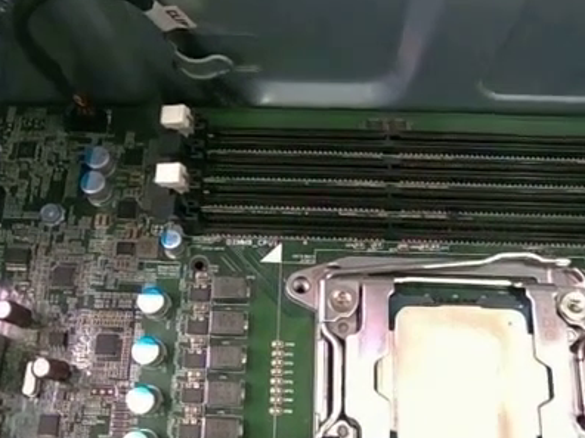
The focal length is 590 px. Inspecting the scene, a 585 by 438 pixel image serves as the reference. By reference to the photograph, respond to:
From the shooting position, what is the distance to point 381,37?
0.569 ft

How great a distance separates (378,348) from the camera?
169 mm

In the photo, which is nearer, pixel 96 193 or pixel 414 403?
pixel 414 403

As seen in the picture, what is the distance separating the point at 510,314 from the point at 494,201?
38 mm

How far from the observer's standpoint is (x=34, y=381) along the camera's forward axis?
16.9 cm

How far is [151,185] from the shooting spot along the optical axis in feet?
0.633

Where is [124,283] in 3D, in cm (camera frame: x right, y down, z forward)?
(-5.2, 2.0, 18.2)

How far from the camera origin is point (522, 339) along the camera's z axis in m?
0.169

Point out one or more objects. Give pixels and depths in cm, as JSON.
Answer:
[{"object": "silvery cpu cover", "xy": [356, 370], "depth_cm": 16.8}]

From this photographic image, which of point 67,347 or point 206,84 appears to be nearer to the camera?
point 67,347

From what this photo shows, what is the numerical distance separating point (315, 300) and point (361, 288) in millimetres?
14

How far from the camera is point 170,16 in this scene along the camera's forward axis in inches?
6.47

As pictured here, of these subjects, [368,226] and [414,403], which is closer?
[414,403]

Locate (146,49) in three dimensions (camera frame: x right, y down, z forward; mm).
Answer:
(-44, -51, 176)

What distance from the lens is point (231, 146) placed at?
195 mm

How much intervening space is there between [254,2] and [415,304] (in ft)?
0.321

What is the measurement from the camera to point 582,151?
193 millimetres

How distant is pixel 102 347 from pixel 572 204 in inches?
6.03
